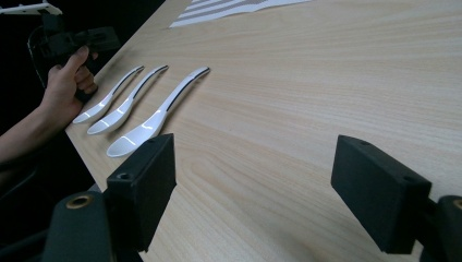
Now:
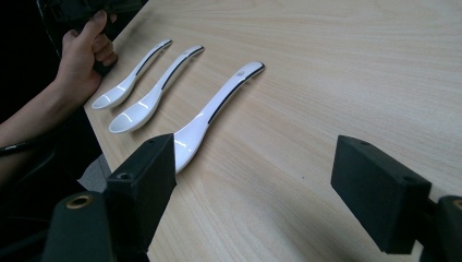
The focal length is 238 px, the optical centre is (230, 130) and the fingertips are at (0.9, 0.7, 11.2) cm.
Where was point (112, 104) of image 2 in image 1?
[91, 118]
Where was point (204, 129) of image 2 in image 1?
[163, 117]
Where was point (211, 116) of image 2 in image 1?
[168, 107]
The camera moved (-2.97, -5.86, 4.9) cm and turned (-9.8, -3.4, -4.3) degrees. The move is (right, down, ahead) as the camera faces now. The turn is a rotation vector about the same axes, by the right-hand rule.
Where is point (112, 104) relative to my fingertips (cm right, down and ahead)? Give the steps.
Same point in image 1: (91, 118)
Lens distortion: small
With the camera's turn undone = (91, 118) rotated by (9.8, 3.4, 4.3) degrees = (109, 68)
Shift in y = 68 - 104 = -36 px
Pixels from centre = 68 - 130 = -62 px
Depth = (focal length * move down - pixels from centre * move ahead) / shift = (238 * (-5.86) - (-62) * 4.9) / (-36) = (-1394.68 - (-303.8)) / (-36) = -1090.88 / (-36) = 30.3 cm
Right of the camera = (x - centre x) * depth / focal length = (112 - 230) * 30.3 / 238 = -15.0 cm
Down from the camera = (y - centre y) * depth / focal length = (104 - 130) * 30.3 / 238 = -3.3 cm
From the fingertips = (right, down, depth) - fingertips = (-15.0, -3.3, 30.3) - (0.9, 0.7, 11.2) = (-15.9, -4.0, 19.1) cm
Between the fingers? no
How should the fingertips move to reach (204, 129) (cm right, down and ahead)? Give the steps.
Same point in image 1: (163, 117)
Lens distortion: small
With the camera's turn undone = (163, 117) rotated by (9.8, 3.4, 4.3) degrees = (179, 71)
Shift in y = 71 - 129 = -58 px
Pixels from centre = 71 - 130 = -59 px
Depth = (focal length * move down - pixels from centre * move ahead) / shift = (238 * (-5.86) - (-59) * 4.9) / (-58) = (-1394.68 - (-289.1)) / (-58) = -1105.58 / (-58) = 19.1 cm
Right of the camera = (x - centre x) * depth / focal length = (204 - 230) * 19.1 / 238 = -2.1 cm
Down from the camera = (y - centre y) * depth / focal length = (129 - 130) * 19.1 / 238 = -0.1 cm
From the fingertips = (right, down, depth) - fingertips = (-2.1, -0.1, 19.1) - (0.9, 0.7, 11.2) = (-3.0, -0.8, 7.9) cm
Between the fingers? no
